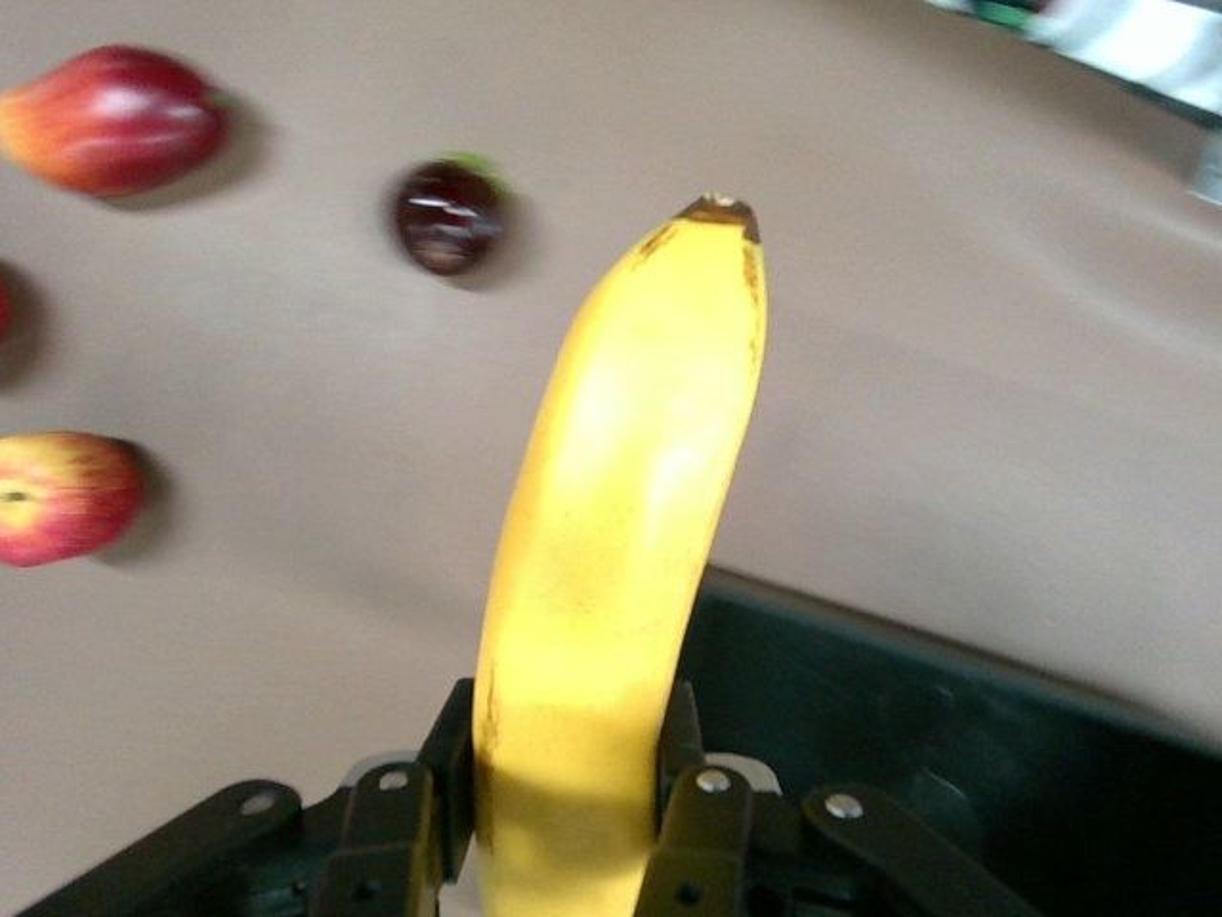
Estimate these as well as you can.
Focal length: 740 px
The dark fruit at [451, 216] — how wide is it in reality (centimetres)? Answer: 5.9
farther from camera: the apple at [56, 493] or the banana at [623, 516]? Answer: apple
Estimate the distance between the camera and the mango at [115, 119]. [centimetres] Answer: 37.2
What's the depth to the dark fruit at [451, 216] (centimetres)? Answer: 37.3
